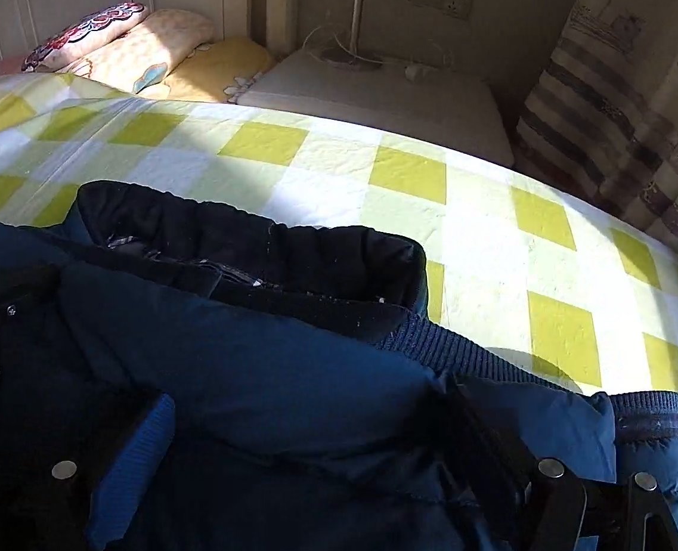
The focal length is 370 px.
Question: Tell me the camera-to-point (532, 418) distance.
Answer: 100 millimetres

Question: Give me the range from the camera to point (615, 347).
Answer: 192 millimetres

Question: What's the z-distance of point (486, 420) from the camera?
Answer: 90 millimetres

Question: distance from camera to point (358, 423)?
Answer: 104 millimetres

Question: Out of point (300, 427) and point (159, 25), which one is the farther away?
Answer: point (159, 25)

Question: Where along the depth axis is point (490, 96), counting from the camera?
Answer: 768 millimetres

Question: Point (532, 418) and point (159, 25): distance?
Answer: 1027 millimetres

